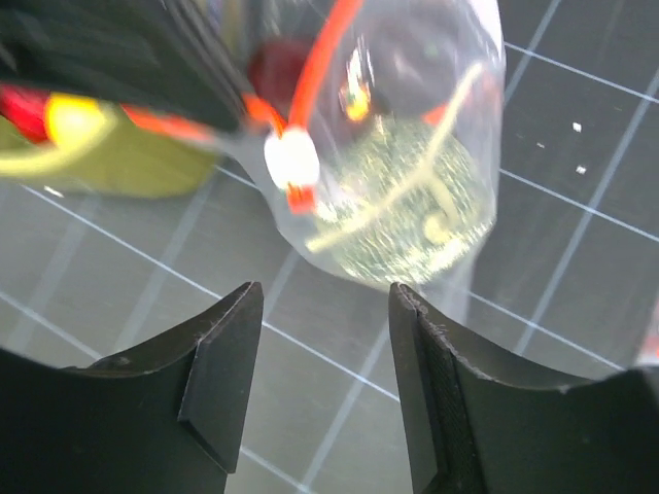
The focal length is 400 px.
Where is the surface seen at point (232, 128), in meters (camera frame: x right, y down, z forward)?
(-0.035, -0.042, 0.142)

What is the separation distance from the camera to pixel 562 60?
0.351m

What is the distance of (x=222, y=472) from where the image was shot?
102 millimetres

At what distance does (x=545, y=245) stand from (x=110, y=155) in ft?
1.101

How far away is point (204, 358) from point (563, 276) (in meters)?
0.334

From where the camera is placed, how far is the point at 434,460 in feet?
0.275

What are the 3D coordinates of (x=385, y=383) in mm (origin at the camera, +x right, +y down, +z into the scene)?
(47, 118, 347)

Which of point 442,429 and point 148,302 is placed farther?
point 148,302

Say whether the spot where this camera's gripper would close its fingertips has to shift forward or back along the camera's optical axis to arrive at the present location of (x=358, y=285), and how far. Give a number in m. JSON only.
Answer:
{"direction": "forward", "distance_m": 0.209}

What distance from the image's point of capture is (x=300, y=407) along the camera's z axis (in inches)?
14.01

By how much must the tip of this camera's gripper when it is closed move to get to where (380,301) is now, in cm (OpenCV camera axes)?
(4.6, 3.0, 20.5)

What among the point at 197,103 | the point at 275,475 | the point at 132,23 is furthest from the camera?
the point at 275,475

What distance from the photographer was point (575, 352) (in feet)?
1.071

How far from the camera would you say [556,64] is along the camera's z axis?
352 mm

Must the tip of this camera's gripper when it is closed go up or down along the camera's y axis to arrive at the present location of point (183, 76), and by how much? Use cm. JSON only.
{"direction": "up", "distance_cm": 7.1}

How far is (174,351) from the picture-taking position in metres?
0.082

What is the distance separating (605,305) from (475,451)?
333mm

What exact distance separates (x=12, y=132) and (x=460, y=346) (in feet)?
1.504

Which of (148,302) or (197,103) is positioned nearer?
(197,103)

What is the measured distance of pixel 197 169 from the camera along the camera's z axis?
1.165ft

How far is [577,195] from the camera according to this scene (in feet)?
1.110

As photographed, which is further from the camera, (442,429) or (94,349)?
(94,349)

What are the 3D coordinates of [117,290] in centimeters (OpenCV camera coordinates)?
(-20.9, 4.3, 39.4)

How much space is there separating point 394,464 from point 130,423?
0.336 metres

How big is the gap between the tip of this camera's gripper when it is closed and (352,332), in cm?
21.5

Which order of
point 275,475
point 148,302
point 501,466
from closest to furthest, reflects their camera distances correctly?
point 501,466 < point 275,475 < point 148,302

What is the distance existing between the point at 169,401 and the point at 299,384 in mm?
308
